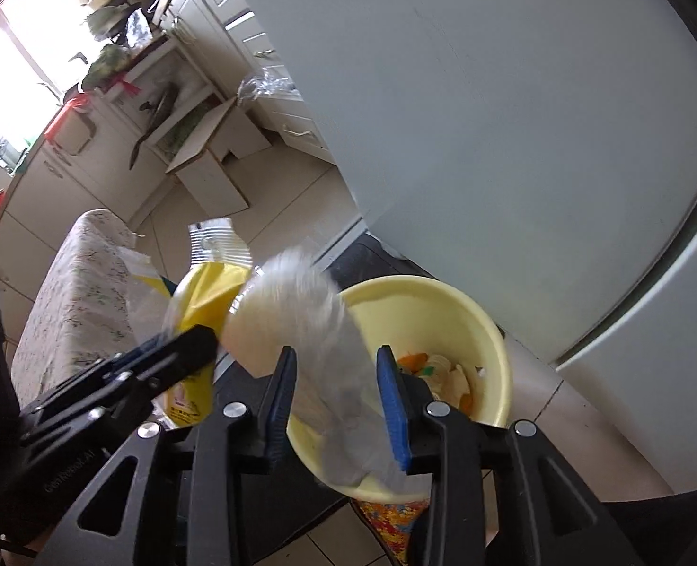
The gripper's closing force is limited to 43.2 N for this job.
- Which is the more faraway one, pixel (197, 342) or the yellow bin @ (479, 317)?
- the yellow bin @ (479, 317)
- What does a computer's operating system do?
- It manages the computer's hardware and lets other programs run on it.
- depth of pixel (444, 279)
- 438 millimetres
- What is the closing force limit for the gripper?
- The closing force limit is 43.2 N.
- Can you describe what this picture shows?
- A gripper's black jaws are in a kitchen near a pale yellow bin with some scraps in it, with a blurry piece of clear plastic and a yellow packet in front of it.
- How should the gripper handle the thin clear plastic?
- Pinch it firmly and move it slowly so that it doesn't slip or snag on anything.
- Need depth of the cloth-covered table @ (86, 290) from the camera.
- 242 millimetres
